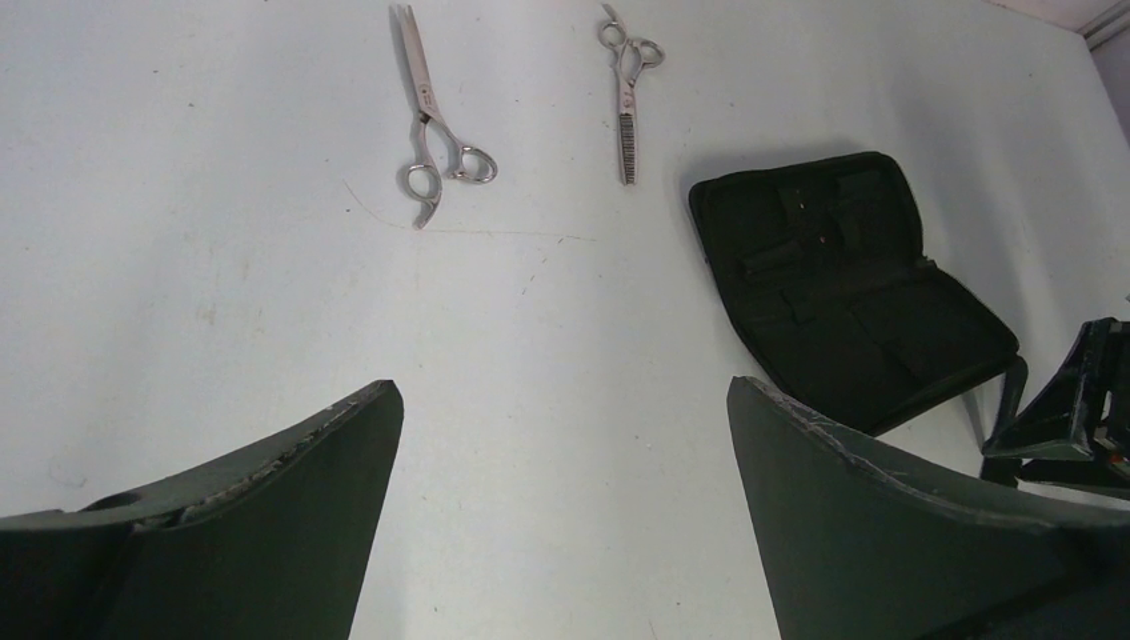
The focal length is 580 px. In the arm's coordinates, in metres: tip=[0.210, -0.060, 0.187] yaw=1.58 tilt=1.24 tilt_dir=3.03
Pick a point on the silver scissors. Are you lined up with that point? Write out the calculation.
Silver scissors: pixel (429, 116)
Going straight down, the gripper lands at: (460, 464)
Offset right in the picture ~ -0.034 m
Offset up in the picture ~ 0.220 m
Picture right, in the arm's axes = (cos(yaw), sin(yaw)) = (cos(1.58), sin(1.58)) = (-0.009, 1.000)
Picture up, in the arm's axes = (-sin(yaw), cos(yaw)) = (-1.000, -0.009)
Move = offset right * picture right + offset up * picture up = -0.034 * (-0.009, 1.000) + 0.220 * (-1.000, -0.009) = (-0.220, -0.036) m
New position = tip + move = (0.210, -0.060) + (-0.220, -0.036) = (-0.010, -0.096) m
Distance to move = sqrt((-0.220)**2 + (-0.036)**2) = 0.223 m
Lined up (within 0.02 m)? 0.223 >= 0.02, so no
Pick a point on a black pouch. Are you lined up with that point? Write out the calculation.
Black pouch: pixel (873, 339)
Going straight down, the gripper lands at: (460, 464)
Offset right in the picture ~ 0.298 m
Offset up in the picture ~ 0.097 m
Picture right, in the arm's axes = (cos(yaw), sin(yaw)) = (cos(1.58), sin(1.58)) = (-0.009, 1.000)
Picture up, in the arm's axes = (-sin(yaw), cos(yaw)) = (-1.000, -0.009)
Move = offset right * picture right + offset up * picture up = 0.298 * (-0.009, 1.000) + 0.097 * (-1.000, -0.009) = (-0.100, 0.297) m
New position = tip + move = (0.210, -0.060) + (-0.100, 0.297) = (0.110, 0.237) m
Distance to move = sqrt((-0.100)**2 + 0.297**2) = 0.313 m
Lined up (within 0.02 m)? 0.313 >= 0.02, so no
